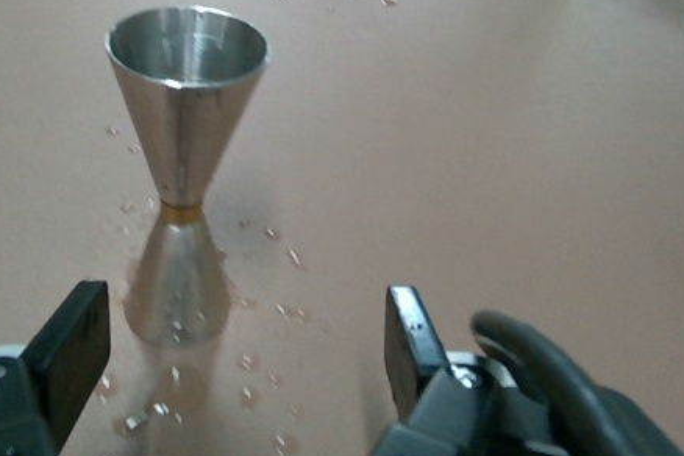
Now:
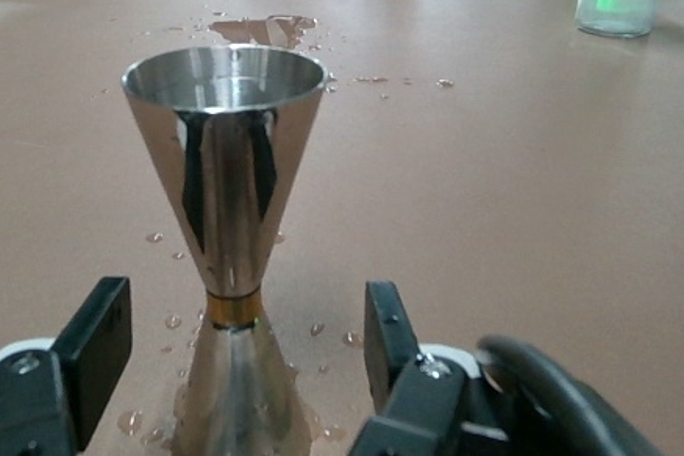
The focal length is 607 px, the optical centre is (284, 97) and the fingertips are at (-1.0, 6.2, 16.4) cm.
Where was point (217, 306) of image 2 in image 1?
[169, 212]
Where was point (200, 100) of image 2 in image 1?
[167, 54]
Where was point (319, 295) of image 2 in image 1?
[249, 194]
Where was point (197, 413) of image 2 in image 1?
[145, 283]
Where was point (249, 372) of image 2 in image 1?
[188, 260]
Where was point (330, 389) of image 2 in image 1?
[249, 270]
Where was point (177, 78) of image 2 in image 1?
[149, 34]
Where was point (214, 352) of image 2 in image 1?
[162, 243]
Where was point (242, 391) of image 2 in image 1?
[182, 272]
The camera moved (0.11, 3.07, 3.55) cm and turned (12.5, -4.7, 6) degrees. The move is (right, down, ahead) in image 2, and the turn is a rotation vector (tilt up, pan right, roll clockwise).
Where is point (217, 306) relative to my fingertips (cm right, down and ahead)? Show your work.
In image 1: (169, 212)
Lens distortion: small
Corrected for the turn = (169, 212) rotated by (-12.5, 4.7, -6) degrees = (234, 365)
Disparity in y = 365 - 306 = 59 px
Pixels from centre = 365 - 97 = 268 px
Depth = (focal length * move down - pixels from centre * move ahead) / disparity = (607 * 3.07 - 268 * 3.55) / 59 = (1863.49 - 951.4) / 59 = 912.09 / 59 = 15.5 cm
Right of the camera = (x - centre x) * depth / focal length = (217 - 284) * 15.5 / 607 = -1.7 cm
Down from the camera = (y - centre y) * depth / focal length = (306 - 97) * 15.5 / 607 = 5.3 cm
Offset = (right, down, depth) - fingertips = (-1.7, 5.3, 15.5) - (-1.0, 6.2, 16.4) = (-0.7, -0.9, -0.9) cm
Between the fingers? yes
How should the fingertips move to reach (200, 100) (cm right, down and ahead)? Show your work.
In image 1: (167, 54)
Lens distortion: small
Corrected for the turn = (167, 54) rotated by (-12.5, 4.7, -6) degrees = (220, 197)
Disparity in y = 197 - 100 = 97 px
Pixels from centre = 197 - 97 = 100 px
Depth = (focal length * move down - pixels from centre * move ahead) / disparity = (607 * 3.07 - 100 * 3.55) / 97 = (1863.49 - 355) / 97 = 1508.49 / 97 = 15.6 cm
Right of the camera = (x - centre x) * depth / focal length = (200 - 284) * 15.6 / 607 = -2.2 cm
Down from the camera = (y - centre y) * depth / focal length = (100 - 97) * 15.6 / 607 = 0.1 cm
Offset = (right, down, depth) - fingertips = (-2.2, 0.1, 15.6) - (-1.0, 6.2, 16.4) = (-1.2, -6.1, -0.8) cm
Between the fingers? no
